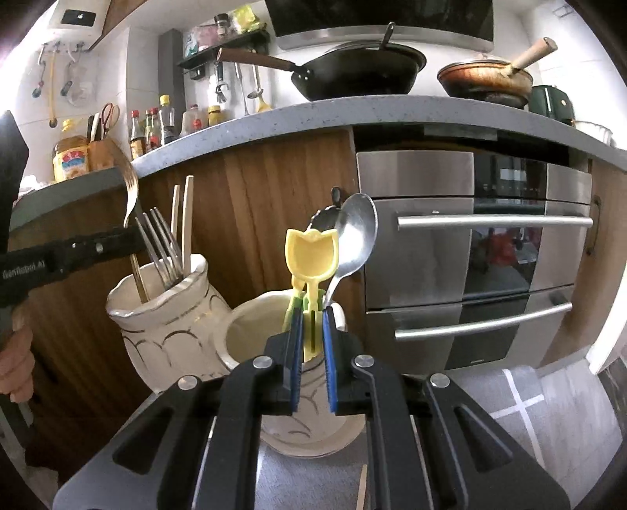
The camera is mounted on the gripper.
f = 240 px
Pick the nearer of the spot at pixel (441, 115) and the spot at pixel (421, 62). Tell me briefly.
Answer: The spot at pixel (441, 115), it seems.
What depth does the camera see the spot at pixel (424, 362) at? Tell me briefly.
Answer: 48.4 cm from the camera.
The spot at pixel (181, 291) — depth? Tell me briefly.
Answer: Maybe 12.1 cm.
